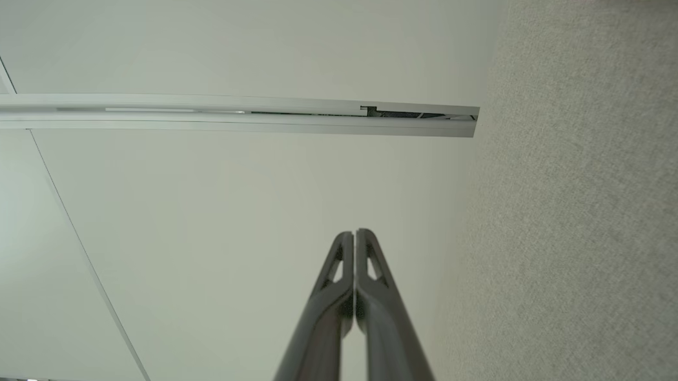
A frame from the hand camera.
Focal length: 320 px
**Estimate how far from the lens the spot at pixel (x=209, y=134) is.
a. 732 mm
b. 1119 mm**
a

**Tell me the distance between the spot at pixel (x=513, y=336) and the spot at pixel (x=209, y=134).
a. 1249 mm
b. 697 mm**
b

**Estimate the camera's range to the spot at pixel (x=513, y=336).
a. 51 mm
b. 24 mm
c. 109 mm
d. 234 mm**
d

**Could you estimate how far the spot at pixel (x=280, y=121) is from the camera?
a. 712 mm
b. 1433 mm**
a

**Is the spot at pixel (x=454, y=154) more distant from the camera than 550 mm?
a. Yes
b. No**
a

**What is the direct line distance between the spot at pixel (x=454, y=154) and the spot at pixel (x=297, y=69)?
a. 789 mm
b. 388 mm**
b

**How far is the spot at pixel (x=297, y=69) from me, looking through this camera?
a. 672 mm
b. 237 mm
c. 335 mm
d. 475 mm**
a

